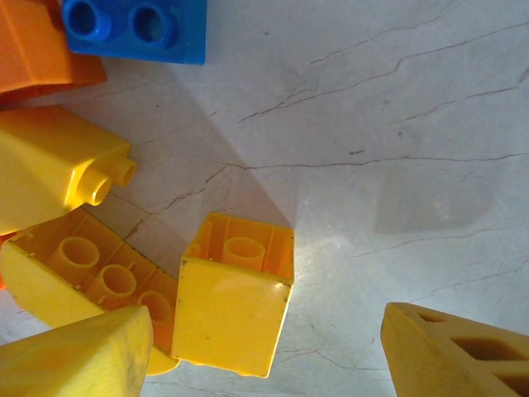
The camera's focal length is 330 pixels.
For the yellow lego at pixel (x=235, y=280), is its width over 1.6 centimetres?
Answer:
yep
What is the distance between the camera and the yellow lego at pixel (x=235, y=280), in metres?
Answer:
0.088
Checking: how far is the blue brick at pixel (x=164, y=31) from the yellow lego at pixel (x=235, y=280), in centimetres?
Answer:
6.5
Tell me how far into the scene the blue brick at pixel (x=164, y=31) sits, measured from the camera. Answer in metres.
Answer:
0.075
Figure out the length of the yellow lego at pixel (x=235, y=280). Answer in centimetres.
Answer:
4.8
